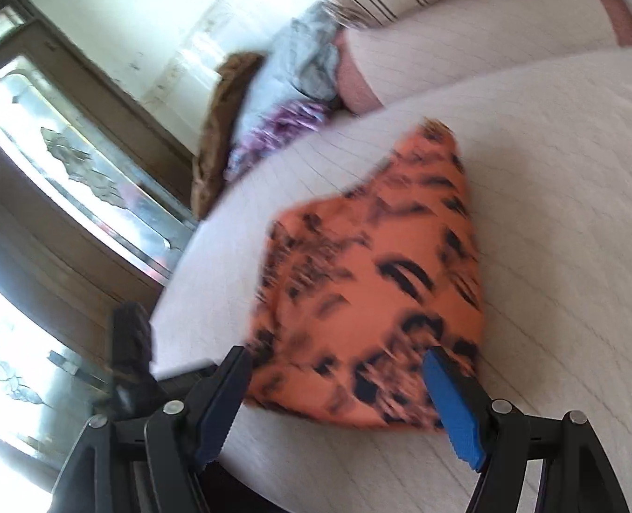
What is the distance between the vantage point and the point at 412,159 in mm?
263

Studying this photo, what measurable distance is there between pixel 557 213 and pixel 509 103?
0.22 meters

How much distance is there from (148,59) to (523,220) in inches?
59.76

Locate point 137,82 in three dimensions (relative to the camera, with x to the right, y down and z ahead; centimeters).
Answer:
(-88.0, -85.2, 100.2)

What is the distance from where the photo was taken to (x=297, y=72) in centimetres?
65.3

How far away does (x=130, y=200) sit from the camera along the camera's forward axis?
3.484 ft

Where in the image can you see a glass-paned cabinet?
(78,175)

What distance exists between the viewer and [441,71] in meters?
0.47

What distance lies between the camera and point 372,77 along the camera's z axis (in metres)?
0.60

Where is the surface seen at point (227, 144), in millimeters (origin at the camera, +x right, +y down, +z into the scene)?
(-275, -348, 813)

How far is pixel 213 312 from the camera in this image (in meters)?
0.41

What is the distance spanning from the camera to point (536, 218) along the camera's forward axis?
180 millimetres

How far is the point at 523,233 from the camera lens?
0.18m

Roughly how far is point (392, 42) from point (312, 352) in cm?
72.4

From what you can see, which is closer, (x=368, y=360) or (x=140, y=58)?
(x=368, y=360)

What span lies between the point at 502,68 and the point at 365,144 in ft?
1.00

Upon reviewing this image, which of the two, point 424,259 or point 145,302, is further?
point 145,302
